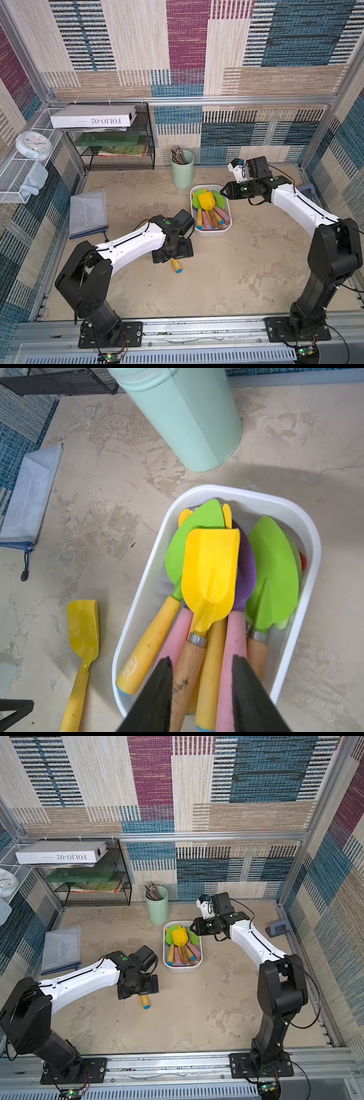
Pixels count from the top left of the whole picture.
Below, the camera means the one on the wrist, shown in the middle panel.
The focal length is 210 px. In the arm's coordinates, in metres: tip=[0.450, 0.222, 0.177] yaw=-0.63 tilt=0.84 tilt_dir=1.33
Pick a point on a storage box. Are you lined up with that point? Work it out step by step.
Storage box: at (316, 547)
Going straight down, the gripper lands at: (248, 646)
Gap right in the picture ≈ 0.065 m
Gap up in the picture ≈ 0.076 m
Picture right, in the arm's axes = (cos(yaw), sin(yaw)) = (cos(-0.63), sin(-0.63)) = (0.808, -0.589)
Picture up, in the arm's axes = (-sin(yaw), cos(yaw)) = (0.589, 0.808)
Move = gap right · picture right + gap up · picture up = 0.065 · (0.808, -0.589) + 0.076 · (0.589, 0.808) = (0.097, 0.023) m
Target = tip + move = (0.450, 0.222) + (0.097, 0.023) = (0.547, 0.245) m
Distance to move = √(0.097² + 0.023²) = 0.100 m
Lined up (within 0.02 m)? 0.100 ≥ 0.02, so no
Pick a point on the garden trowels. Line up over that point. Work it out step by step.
Garden trowels: at (210, 574)
Going straight down, the gripper lands at: (248, 646)
Gap right in the picture ≈ -0.034 m
Gap up in the picture ≈ 0.065 m
Picture right, in the arm's axes = (cos(yaw), sin(yaw)) = (cos(-0.63), sin(-0.63)) = (0.808, -0.589)
Picture up, in the arm's axes = (-sin(yaw), cos(yaw)) = (0.589, 0.808)
Move = gap right · picture right + gap up · picture up = -0.034 · (0.808, -0.589) + 0.065 · (0.589, 0.808) = (0.011, 0.073) m
Target = tip + move = (0.450, 0.222) + (0.011, 0.073) = (0.461, 0.295) m
Distance to move = √(0.011² + 0.073²) = 0.074 m
Already lined up (within 0.02 m)? 0.074 ≥ 0.02, so no
